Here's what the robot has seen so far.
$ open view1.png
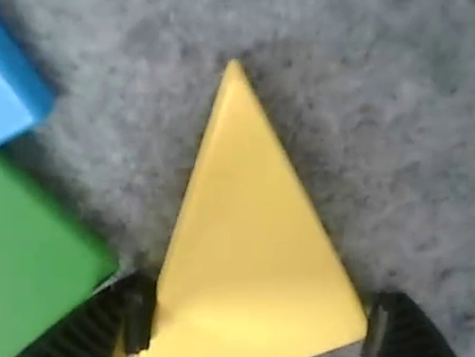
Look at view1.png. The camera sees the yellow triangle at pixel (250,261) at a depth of 0.104 meters.
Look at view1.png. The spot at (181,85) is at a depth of 0.087 meters.
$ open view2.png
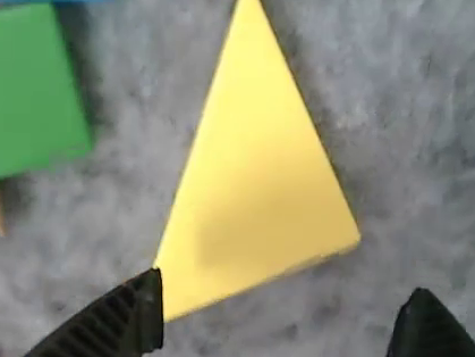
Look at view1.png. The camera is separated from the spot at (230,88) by 0.084 meters.
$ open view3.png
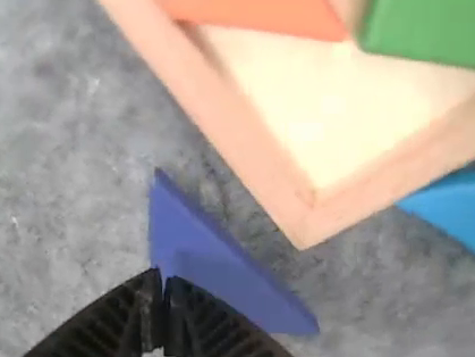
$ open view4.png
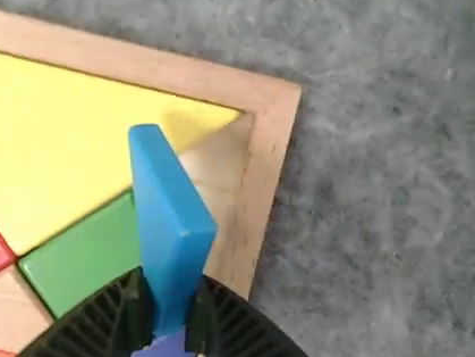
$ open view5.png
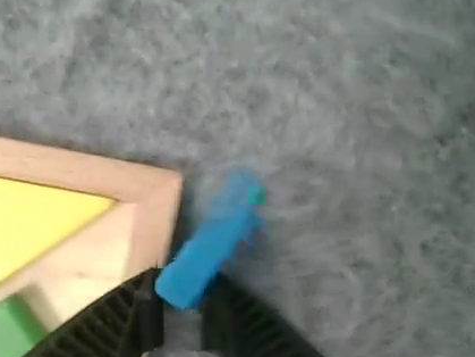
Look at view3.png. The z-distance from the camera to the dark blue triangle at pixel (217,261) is 0.134 meters.
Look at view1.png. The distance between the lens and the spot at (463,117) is 0.092 meters.
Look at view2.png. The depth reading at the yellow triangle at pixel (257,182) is 0.135 meters.
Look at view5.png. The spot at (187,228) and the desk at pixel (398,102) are 0.065 meters apart.
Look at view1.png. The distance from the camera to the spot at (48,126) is 0.091 meters.
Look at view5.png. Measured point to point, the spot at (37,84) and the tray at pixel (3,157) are 0.021 meters apart.
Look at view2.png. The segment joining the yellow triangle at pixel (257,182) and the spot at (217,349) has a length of 0.059 meters.
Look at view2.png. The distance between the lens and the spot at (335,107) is 0.131 meters.
